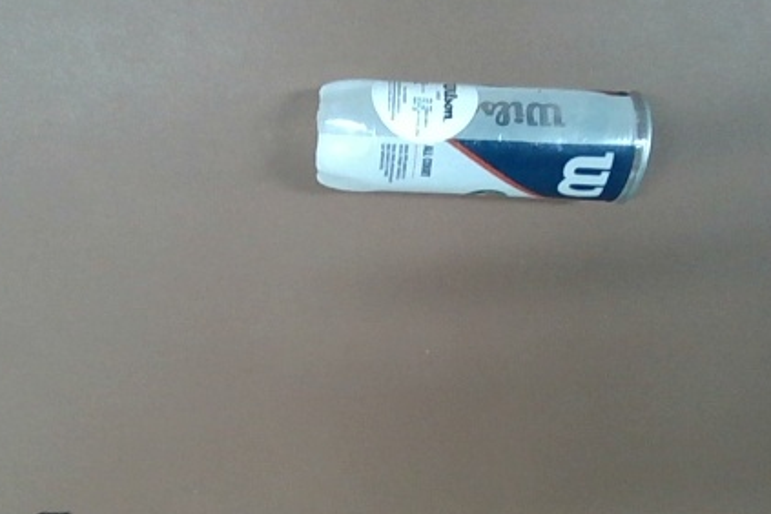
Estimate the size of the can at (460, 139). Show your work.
True span ≈ 21.3 cm
Edges: (318, 133), (650, 147)
Span in the image = √((650 − 318)² + (147 − 133)²) = 332 px
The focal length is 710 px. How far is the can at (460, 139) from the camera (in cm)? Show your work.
Depth = focal length × true span / span in the image = 710 × 21.3 / 332 = 45.6 cm
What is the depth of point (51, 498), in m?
0.620
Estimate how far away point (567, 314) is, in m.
0.563
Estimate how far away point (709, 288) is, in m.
0.554
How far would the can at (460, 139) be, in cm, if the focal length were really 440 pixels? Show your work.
Depth = focal length × true span / span in the image = 440 × 21.3 / 332 = 28.2 cm
